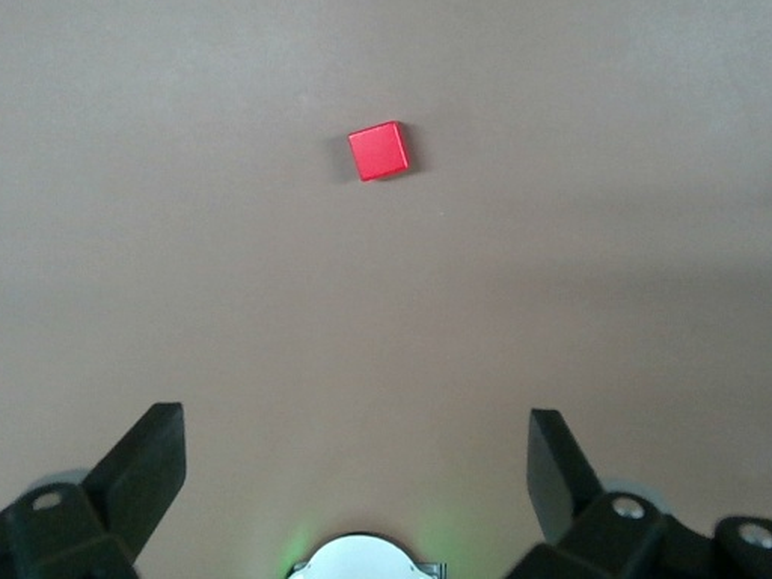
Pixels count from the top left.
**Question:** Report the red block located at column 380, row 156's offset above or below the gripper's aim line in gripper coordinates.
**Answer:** Up: 3.6 inches.

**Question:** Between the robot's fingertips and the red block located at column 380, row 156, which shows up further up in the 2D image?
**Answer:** The red block located at column 380, row 156.

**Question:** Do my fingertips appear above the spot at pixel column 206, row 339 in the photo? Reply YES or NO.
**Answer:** NO.

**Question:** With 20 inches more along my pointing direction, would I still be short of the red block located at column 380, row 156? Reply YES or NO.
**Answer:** NO.

